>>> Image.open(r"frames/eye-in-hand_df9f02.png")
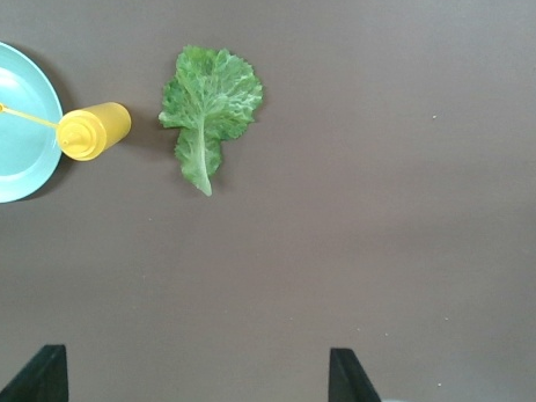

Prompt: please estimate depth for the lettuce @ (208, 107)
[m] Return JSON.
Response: {"value_m": 0.528}

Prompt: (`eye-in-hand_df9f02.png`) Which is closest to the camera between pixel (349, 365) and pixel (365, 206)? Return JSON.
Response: {"value": "pixel (349, 365)"}

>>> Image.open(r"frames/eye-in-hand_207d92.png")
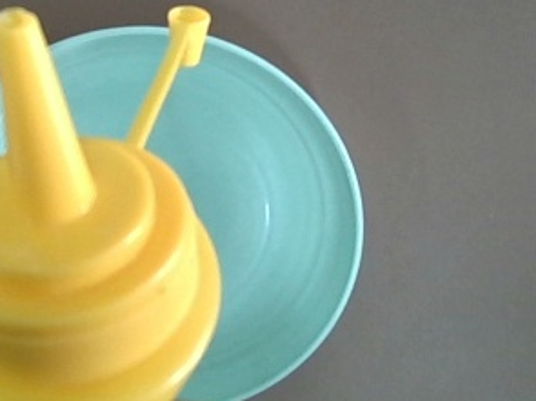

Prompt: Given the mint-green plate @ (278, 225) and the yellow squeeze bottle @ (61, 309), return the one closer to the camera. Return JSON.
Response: {"value": "yellow squeeze bottle"}

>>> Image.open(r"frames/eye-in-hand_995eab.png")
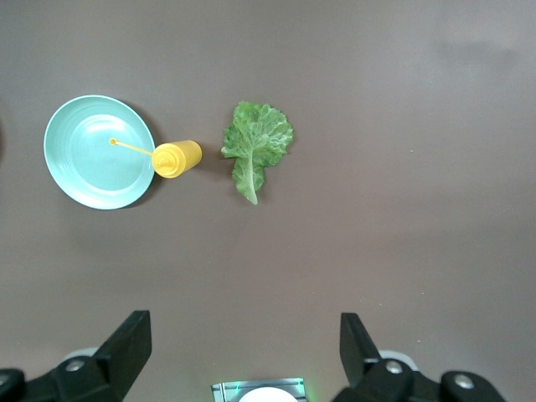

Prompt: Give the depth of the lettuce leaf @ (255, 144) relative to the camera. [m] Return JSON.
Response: {"value_m": 0.559}

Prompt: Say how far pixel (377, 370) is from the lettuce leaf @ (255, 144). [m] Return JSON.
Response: {"value_m": 0.484}

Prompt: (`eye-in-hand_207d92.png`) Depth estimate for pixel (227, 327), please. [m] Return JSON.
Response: {"value_m": 0.368}

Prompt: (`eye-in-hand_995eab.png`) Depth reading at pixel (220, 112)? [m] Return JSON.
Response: {"value_m": 0.569}

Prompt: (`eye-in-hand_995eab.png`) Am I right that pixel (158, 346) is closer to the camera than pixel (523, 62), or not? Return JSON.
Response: {"value": false}

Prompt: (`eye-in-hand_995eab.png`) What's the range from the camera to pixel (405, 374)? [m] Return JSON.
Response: {"value_m": 0.100}

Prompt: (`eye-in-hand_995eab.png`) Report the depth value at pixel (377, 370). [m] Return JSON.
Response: {"value_m": 0.104}

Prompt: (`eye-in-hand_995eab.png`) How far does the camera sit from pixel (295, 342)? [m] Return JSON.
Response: {"value_m": 0.668}

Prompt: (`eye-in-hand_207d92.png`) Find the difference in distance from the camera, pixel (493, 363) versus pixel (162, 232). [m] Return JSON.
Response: {"value_m": 0.304}

